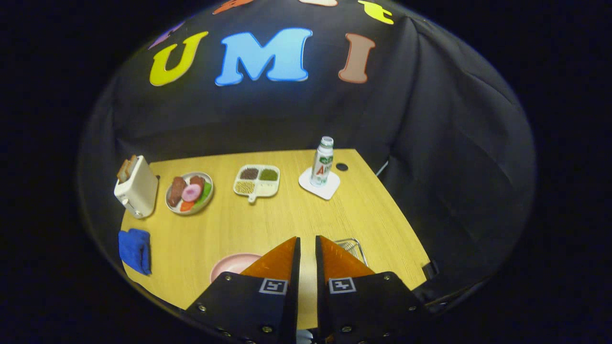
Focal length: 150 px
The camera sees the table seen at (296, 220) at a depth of 41.7 centimeters.
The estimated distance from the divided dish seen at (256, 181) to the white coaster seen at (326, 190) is 23.8 centimeters.
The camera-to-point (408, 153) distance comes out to 61.5 centimeters.
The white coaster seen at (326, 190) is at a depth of 52.4 centimeters.
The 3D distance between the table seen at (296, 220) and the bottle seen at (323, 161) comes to 20.9 centimeters.
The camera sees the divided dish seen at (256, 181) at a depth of 49.4 centimeters.
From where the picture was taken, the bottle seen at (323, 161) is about 45.0 centimeters away.
